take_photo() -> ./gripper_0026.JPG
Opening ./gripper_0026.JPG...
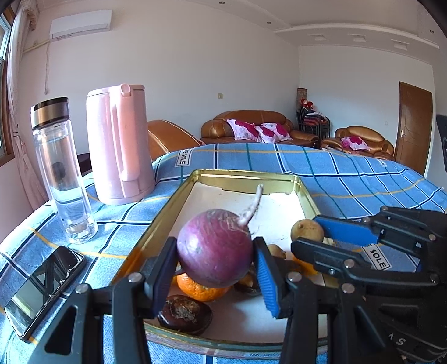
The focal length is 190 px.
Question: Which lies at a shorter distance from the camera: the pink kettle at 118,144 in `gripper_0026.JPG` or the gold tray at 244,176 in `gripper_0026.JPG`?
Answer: the pink kettle

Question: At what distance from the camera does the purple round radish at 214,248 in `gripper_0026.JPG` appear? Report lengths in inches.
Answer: 3.6in

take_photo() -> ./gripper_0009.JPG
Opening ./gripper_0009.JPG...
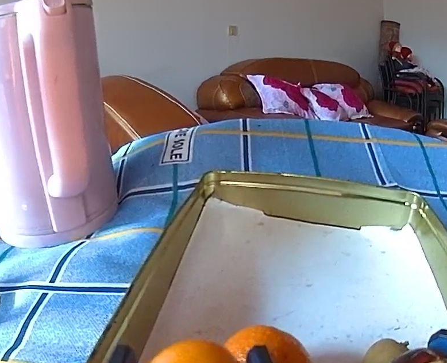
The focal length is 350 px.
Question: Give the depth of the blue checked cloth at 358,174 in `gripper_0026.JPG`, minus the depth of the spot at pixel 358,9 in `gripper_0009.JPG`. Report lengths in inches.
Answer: -126.4in

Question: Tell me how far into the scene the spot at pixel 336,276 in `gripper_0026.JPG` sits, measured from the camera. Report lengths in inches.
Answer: 3.4in

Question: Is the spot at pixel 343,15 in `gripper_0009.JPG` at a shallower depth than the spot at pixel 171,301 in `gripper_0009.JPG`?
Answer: no

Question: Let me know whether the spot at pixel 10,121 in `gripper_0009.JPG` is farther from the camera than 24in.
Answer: no

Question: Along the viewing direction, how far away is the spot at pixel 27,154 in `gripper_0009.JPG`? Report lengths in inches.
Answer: 10.2in

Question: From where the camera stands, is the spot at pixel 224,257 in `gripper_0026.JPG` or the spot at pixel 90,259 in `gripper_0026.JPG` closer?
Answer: the spot at pixel 224,257 in `gripper_0026.JPG`

